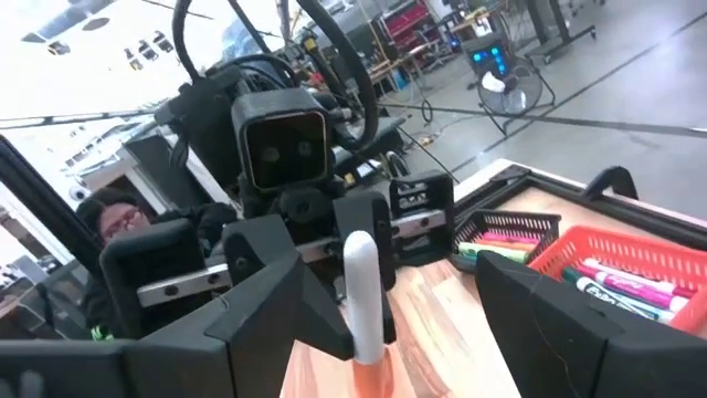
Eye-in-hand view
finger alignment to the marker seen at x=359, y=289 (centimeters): 0.9 left, 1.0 down
